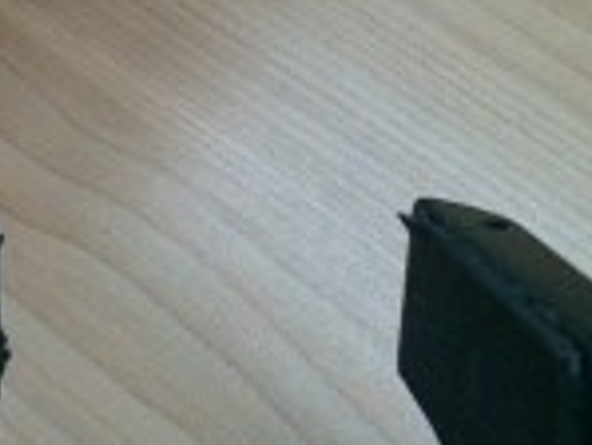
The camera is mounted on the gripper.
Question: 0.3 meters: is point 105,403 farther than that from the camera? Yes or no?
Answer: no

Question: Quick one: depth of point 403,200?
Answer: It's roughly 0.203 meters from the lens.

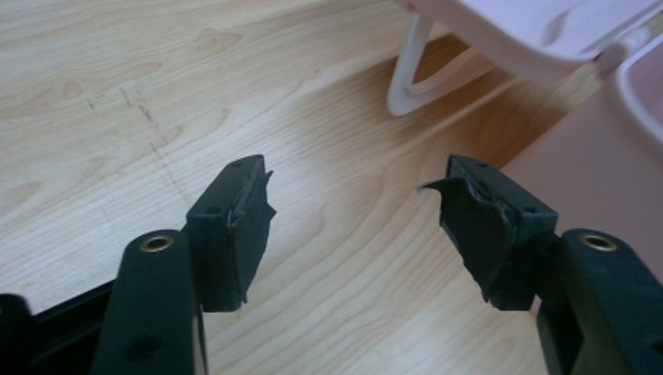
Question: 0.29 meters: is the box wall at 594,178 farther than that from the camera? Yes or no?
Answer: no

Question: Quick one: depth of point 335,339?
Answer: It's roughly 0.186 meters from the lens.

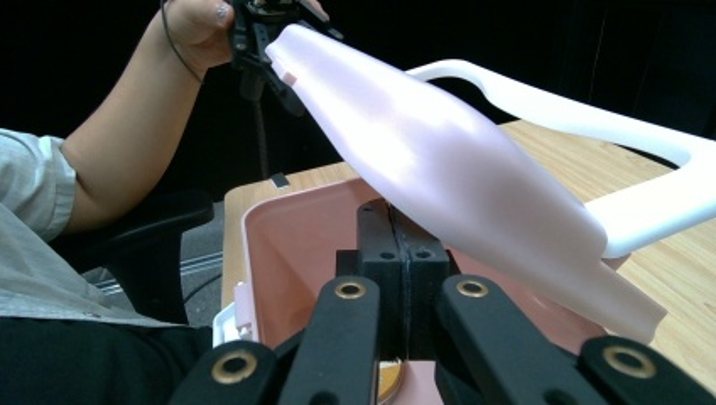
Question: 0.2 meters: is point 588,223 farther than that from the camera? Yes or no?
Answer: no

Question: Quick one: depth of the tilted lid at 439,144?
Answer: It's roughly 0.084 meters from the lens.

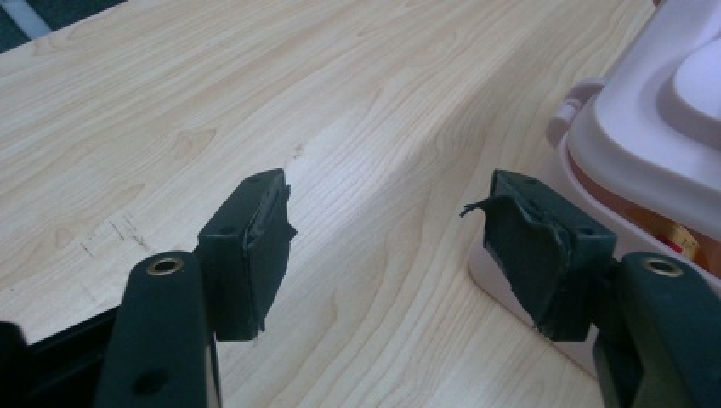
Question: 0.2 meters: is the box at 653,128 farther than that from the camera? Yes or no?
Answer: no

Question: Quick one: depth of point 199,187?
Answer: It's roughly 0.266 meters from the lens.

